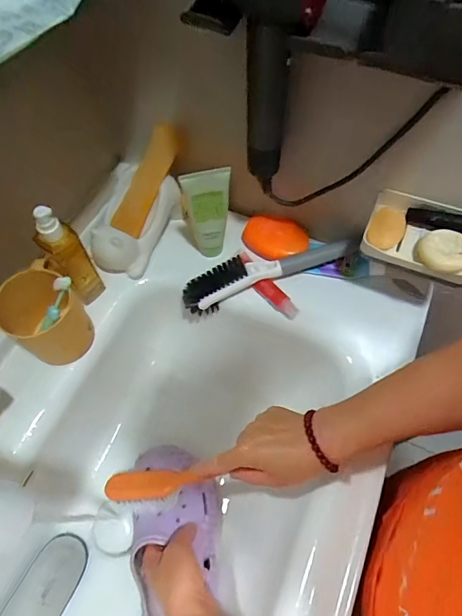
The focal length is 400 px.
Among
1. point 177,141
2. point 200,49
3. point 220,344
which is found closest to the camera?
point 200,49

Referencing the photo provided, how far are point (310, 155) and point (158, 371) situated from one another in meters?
0.361

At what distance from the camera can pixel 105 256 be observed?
0.536 m

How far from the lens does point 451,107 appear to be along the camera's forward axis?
32.5 centimetres

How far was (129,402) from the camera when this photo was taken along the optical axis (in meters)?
0.574

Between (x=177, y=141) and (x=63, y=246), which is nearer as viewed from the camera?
(x=63, y=246)

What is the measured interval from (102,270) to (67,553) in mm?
383

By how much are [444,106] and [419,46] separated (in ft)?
0.242

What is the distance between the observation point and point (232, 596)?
0.471m

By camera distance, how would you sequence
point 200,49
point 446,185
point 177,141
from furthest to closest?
point 177,141, point 446,185, point 200,49

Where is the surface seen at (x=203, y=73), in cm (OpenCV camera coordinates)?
(-2.7, -23.1, 39.1)

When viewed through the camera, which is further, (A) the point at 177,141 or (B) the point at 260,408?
(B) the point at 260,408

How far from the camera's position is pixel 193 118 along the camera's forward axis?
0.457 meters

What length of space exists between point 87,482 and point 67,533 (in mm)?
68

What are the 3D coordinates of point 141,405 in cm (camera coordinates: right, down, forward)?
(-13.1, 14.2, 57.7)

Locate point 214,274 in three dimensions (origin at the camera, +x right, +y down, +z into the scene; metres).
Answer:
(-0.022, -0.044, 0.525)

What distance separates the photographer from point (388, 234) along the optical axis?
1.626 ft

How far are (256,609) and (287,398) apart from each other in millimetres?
252

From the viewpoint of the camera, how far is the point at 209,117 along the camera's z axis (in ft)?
1.449

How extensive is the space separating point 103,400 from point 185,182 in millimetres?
323

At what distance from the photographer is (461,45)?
264 millimetres

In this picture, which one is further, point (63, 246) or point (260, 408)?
point (260, 408)

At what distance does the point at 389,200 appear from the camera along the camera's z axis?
467 millimetres
